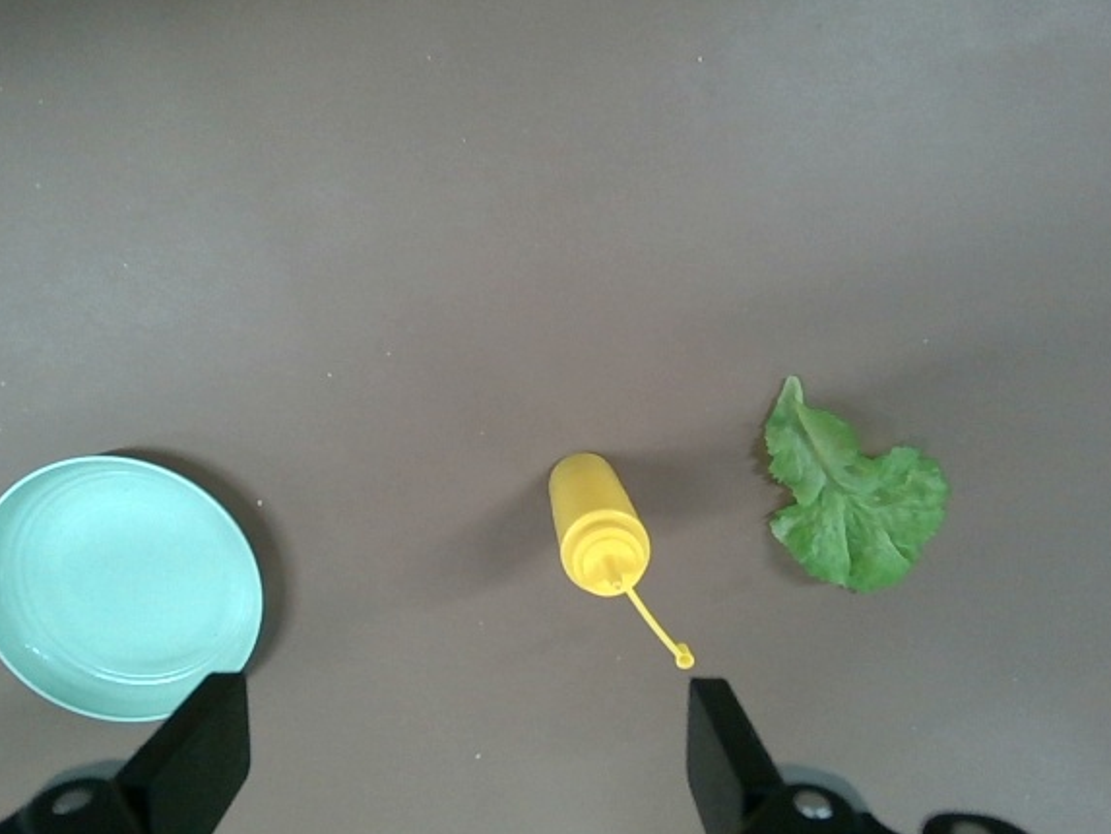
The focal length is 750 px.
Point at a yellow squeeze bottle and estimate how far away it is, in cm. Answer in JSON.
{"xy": [603, 540], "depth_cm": 38.7}
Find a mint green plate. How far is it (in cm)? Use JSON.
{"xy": [117, 582], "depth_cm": 53.7}
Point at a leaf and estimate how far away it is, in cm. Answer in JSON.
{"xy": [861, 516], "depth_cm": 53.8}
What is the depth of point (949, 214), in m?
0.50
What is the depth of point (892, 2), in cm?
47.3
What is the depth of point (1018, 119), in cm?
49.0
